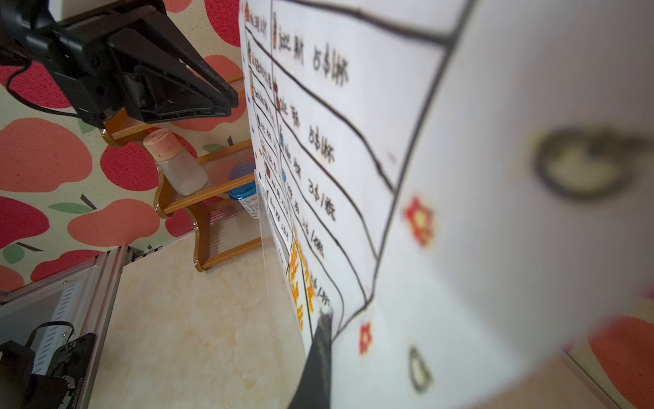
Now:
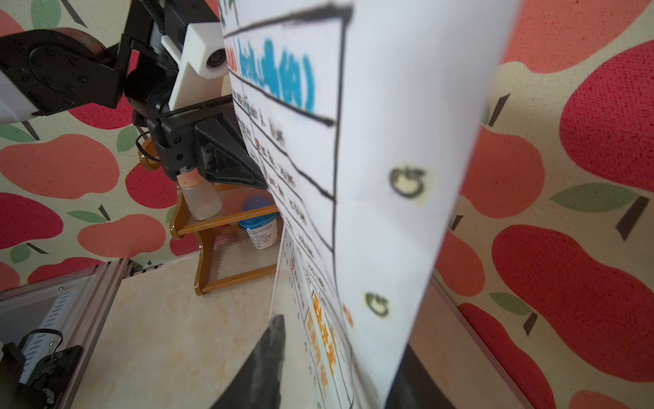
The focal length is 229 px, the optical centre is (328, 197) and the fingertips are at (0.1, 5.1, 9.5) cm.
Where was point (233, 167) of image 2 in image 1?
[178, 98]
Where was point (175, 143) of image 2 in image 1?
[93, 68]
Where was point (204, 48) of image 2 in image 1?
out of view
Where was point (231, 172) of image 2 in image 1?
[177, 106]
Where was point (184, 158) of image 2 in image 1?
[106, 94]
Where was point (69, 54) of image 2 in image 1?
out of view
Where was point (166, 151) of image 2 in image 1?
[81, 82]
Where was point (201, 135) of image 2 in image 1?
[122, 55]
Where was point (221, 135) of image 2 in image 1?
[153, 53]
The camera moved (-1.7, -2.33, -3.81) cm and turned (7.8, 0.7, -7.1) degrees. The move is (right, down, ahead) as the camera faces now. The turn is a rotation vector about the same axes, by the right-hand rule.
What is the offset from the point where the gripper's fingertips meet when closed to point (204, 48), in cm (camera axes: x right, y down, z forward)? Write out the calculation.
Same point in image 1: out of view, so can't triangulate
Estimated depth: about 14.1 cm
Right of the camera: about -7.7 cm
Down from the camera: about -8.6 cm
From the fingertips = (right, down, depth) - fingertips = (-7.7, -8.6, 14.1) - (0.1, 5.1, 9.5) = (-7.8, -13.7, 4.6) cm
Between the fingers? no
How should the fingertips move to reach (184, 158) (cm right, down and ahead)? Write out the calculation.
Same point in image 1: (106, 94)
Lens distortion: small
Corrected for the turn = (106, 94) rotated by (-7.8, -0.7, 7.1) degrees = (125, 104)
Parallax in x = 125 - 184 = -59 px
Pixels from centre = 125 - 328 = -203 px
Depth = (focal length * move right - pixels from centre * move ahead) / parallax = (229 * (-1.7) - (-203) * (-3.81)) / (-59) = (-389.3 - 773.43) / (-59) = -1162.73 / (-59) = 19.7 cm
Right of the camera: about -12.5 cm
Down from the camera: about -3.1 cm
From the fingertips = (right, down, depth) - fingertips = (-12.5, -3.1, 19.7) - (0.1, 5.1, 9.5) = (-12.6, -8.2, 10.2) cm
Between the fingers? no
